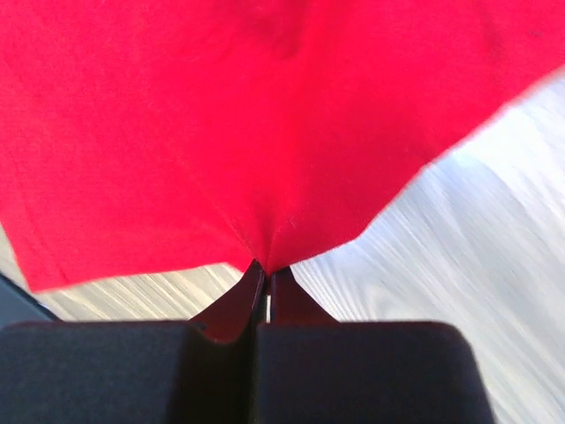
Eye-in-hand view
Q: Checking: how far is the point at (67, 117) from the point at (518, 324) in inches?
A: 9.8 inches
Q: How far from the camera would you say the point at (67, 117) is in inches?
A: 6.0 inches
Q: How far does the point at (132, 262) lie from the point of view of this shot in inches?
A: 7.6 inches
